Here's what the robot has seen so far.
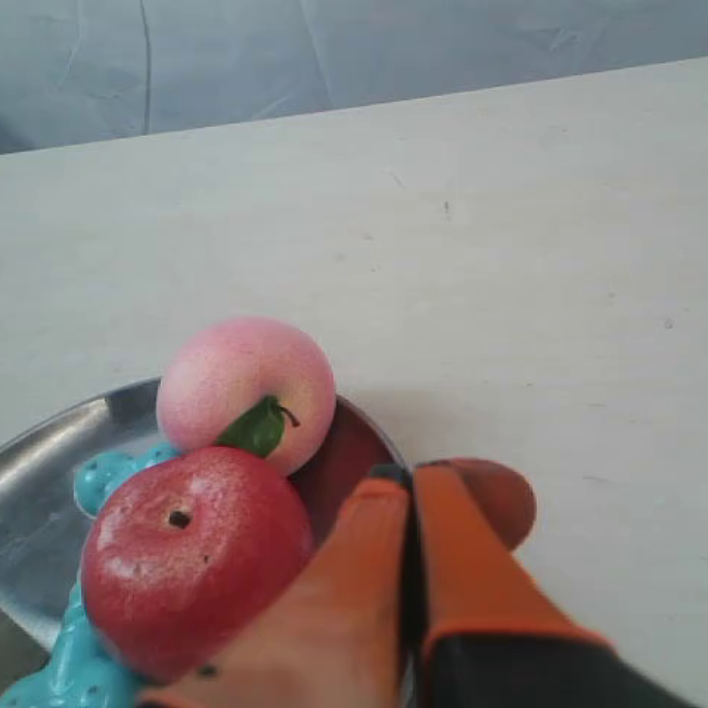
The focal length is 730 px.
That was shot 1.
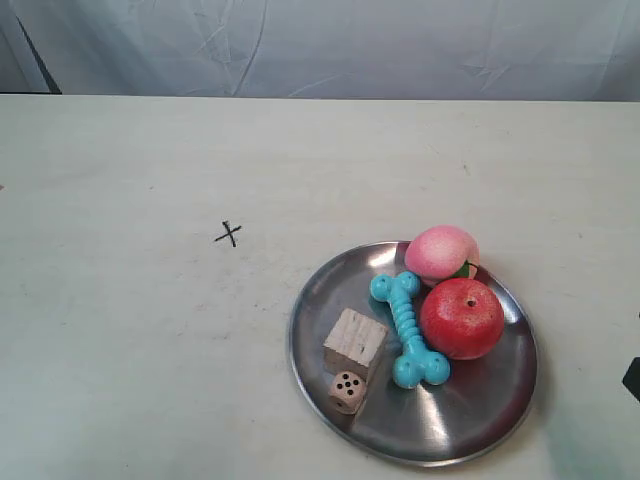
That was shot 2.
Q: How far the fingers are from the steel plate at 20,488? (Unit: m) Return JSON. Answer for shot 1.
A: {"answer_m": 0.317}
